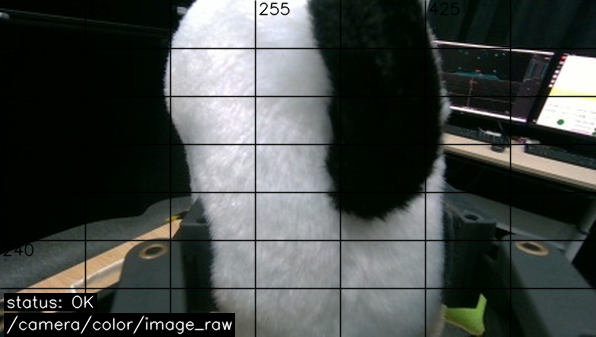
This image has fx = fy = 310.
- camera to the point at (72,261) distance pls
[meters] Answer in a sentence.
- The point at (72,261) lies at roughly 1.37 meters from the camera.
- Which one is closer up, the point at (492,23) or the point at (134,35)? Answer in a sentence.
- Of the point at (492,23) and the point at (134,35), the lower depth value goes to the point at (134,35).
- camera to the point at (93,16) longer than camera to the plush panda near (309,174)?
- yes
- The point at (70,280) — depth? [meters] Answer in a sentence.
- The z-distance from the camera to the point at (70,280) is 0.54 meters.
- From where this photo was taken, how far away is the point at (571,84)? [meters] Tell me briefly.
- The point at (571,84) sits 1.40 meters from the camera.
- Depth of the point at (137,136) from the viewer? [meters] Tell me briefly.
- The depth of the point at (137,136) is 1.47 meters.
